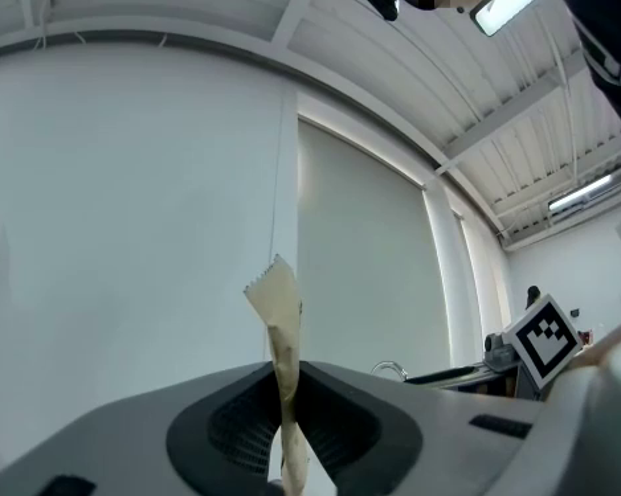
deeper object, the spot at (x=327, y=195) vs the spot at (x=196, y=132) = spot at (x=327, y=195)
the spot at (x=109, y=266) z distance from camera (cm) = 37.2
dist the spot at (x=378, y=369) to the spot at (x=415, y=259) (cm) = 105.8
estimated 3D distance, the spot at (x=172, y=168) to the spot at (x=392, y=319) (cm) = 125.5
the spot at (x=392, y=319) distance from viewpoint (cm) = 107.0
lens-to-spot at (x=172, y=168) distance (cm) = 56.5
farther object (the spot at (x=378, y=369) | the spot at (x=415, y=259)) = spot at (x=415, y=259)
